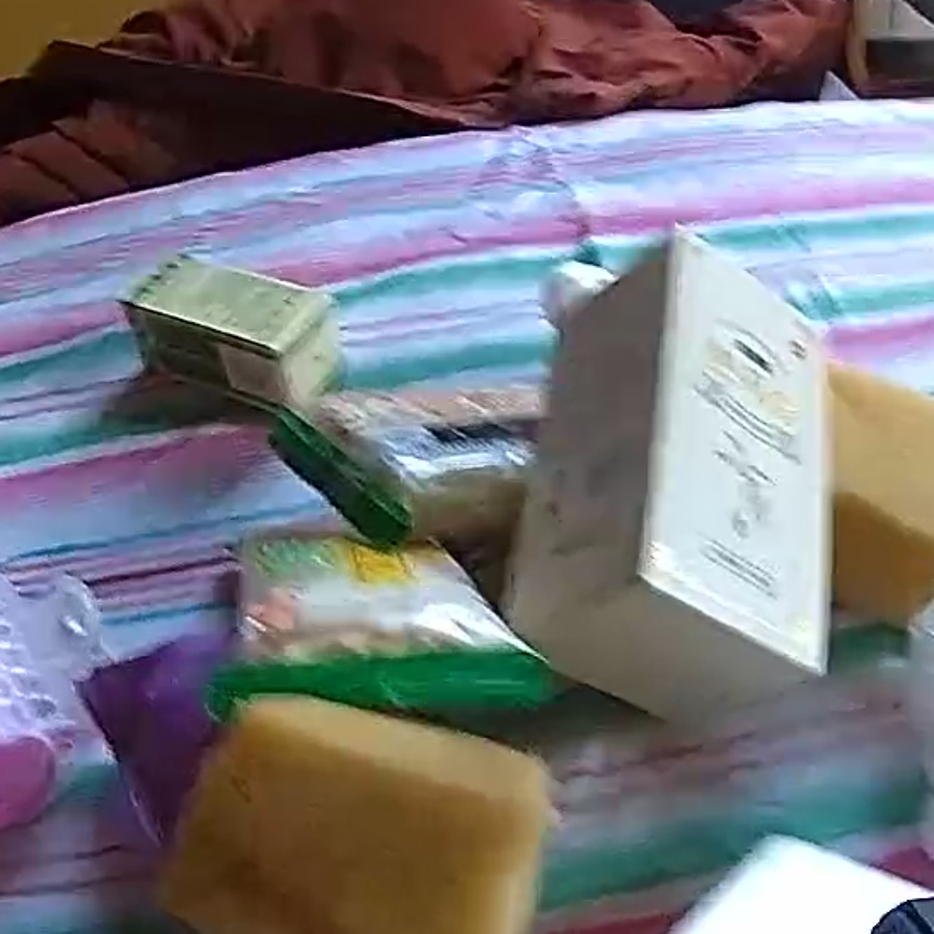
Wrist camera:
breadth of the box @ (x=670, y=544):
2.7 inches
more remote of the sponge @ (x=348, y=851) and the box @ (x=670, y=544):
The box
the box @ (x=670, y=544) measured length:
4.3 inches
